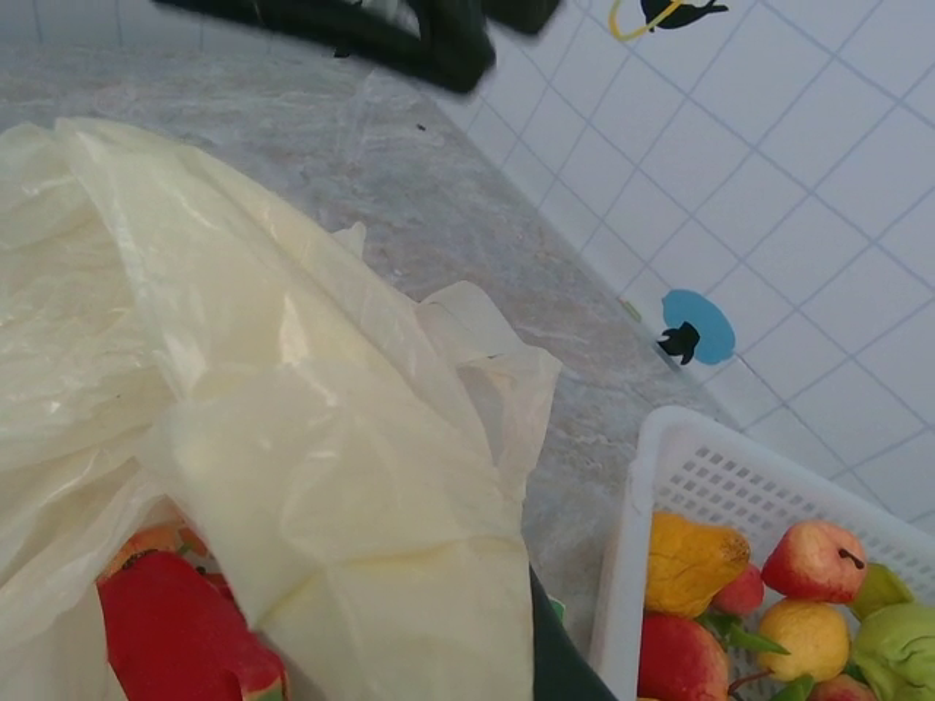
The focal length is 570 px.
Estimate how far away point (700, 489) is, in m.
0.39
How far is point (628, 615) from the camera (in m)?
0.26
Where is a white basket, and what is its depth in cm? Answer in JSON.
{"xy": [699, 470], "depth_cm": 38.2}
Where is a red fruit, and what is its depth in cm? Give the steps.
Location: (741, 598)
Edge pixels: (724, 613), (761, 578)
Size in pixels = sqrt((761 - 724)**2 + (613 - 578)**2) = 51 px
True size ~ 3.5 cm
Depth = focal length * true size / size in pixels = 570 * 3.5 / 51 = 39.1 cm
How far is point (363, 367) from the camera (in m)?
0.08
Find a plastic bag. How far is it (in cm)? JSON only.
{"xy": [209, 354], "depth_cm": 7.6}
